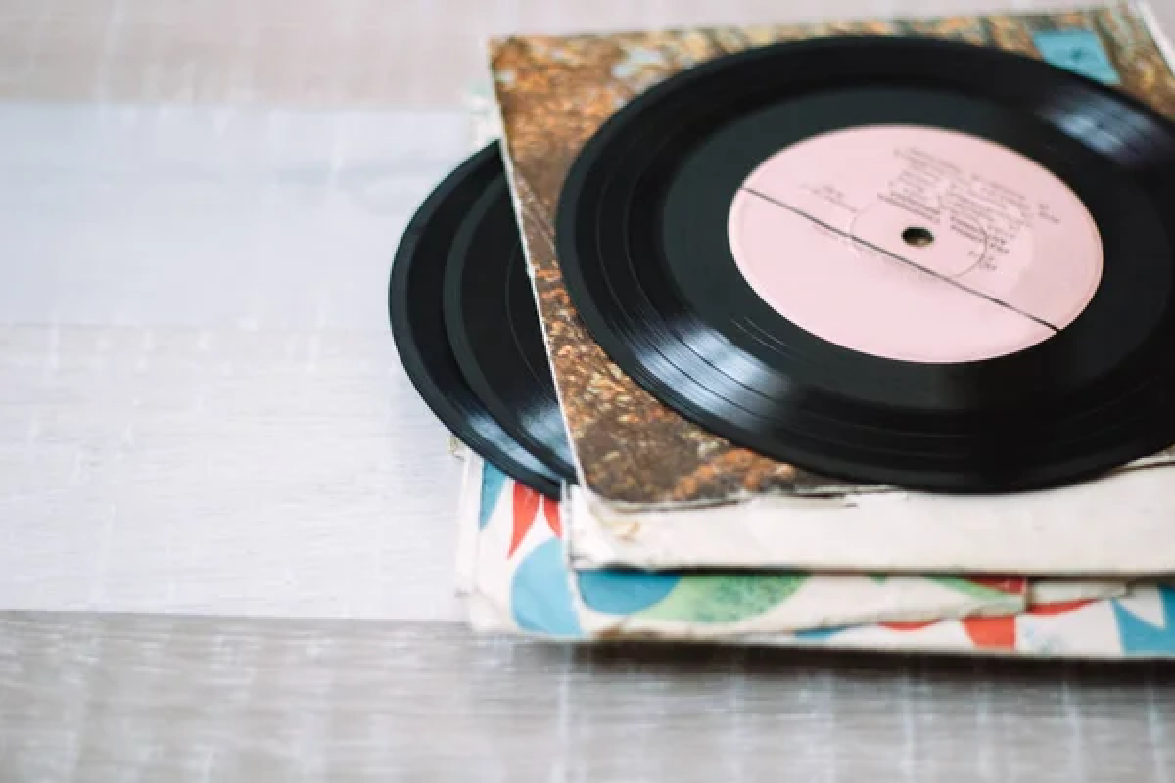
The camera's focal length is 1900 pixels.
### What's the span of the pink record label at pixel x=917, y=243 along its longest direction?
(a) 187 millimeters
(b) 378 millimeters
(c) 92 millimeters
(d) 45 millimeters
c

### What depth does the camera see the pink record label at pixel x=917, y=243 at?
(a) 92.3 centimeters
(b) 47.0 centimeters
b

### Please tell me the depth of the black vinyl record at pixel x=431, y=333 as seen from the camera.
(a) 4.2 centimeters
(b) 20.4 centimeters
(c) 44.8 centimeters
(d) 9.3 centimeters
c

